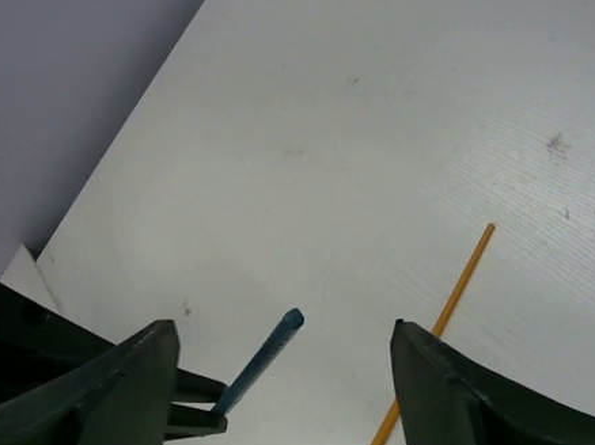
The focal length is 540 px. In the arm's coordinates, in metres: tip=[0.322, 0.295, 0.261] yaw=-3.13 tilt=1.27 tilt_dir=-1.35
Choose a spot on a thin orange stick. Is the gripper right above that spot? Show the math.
Thin orange stick: pixel (458, 292)
Spot straight below the gripper: (505, 402)
Gap right in the image ≈ -0.021 m
Gap up in the image ≈ 0.077 m
Image right, in the arm's axes = (cos(yaw), sin(yaw)) = (cos(-3.13), sin(-3.13)) = (-1.000, -0.012)
Image up, in the arm's axes = (-sin(yaw), cos(yaw)) = (0.012, -1.000)
Move = gap right × image right + gap up × image up = -0.021 × (-1.000, -0.012) + 0.077 × (0.012, -1.000) = (0.022, -0.077) m
Target = tip + move = (0.322, 0.295) + (0.022, -0.077) = (0.344, 0.218) m
Distance to move = √(0.022² + (-0.077)²) = 0.080 m
Lined up (within 0.02 m)? 0.080 ≥ 0.02, so no
